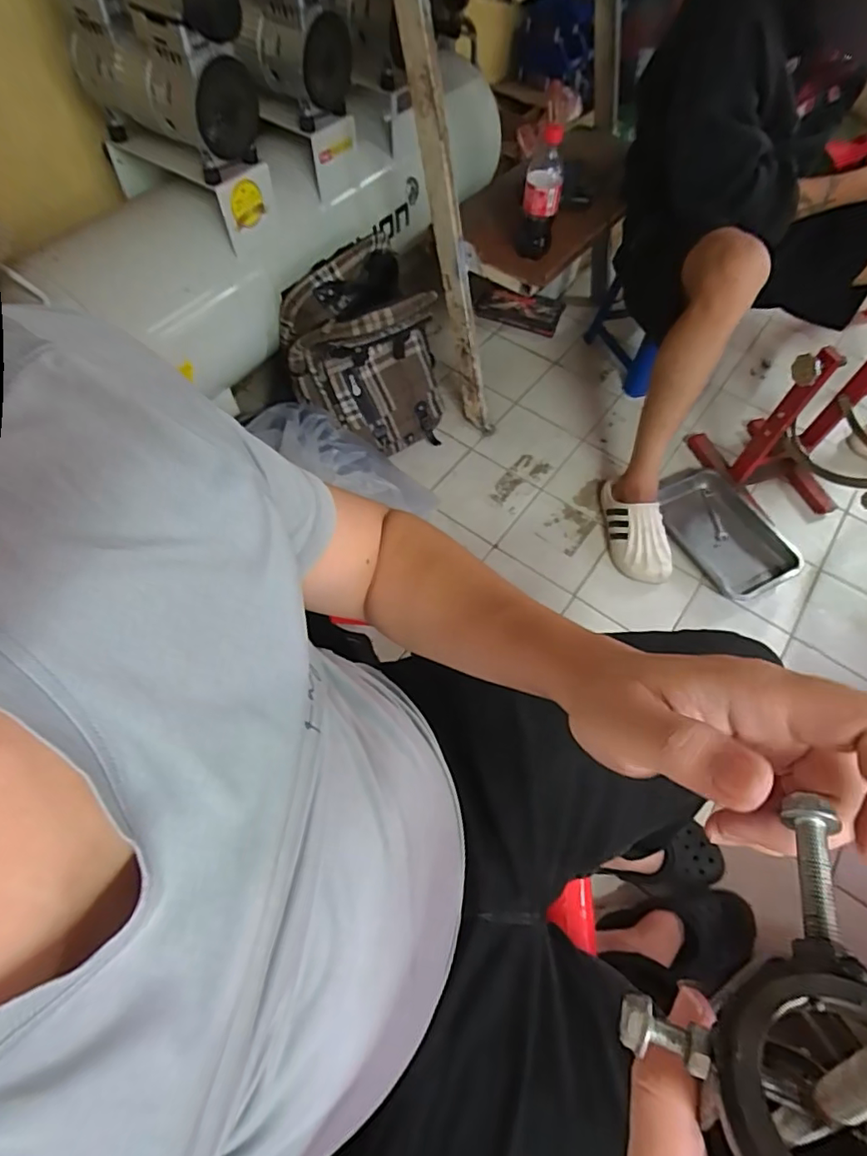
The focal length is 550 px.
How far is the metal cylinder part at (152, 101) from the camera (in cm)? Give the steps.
Opposite edges: (68, 43), (259, 122)
Real span ≈ 30.3 cm
Apparent span = √((259 - 68)² + (122 - 43)²) = 207 px
Depth = focal length · real span / apparent span = 550 · 30.3 / 207 = 80.5 cm
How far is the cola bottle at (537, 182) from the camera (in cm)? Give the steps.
Opposite edges: (553, 121), (531, 259)
Real span ≈ 24.2 cm
Apparent span = √((553 - 531)² + (259 - 121)²) = 140 px
Depth = focal length · real span / apparent span = 550 · 24.2 / 140 = 95.1 cm
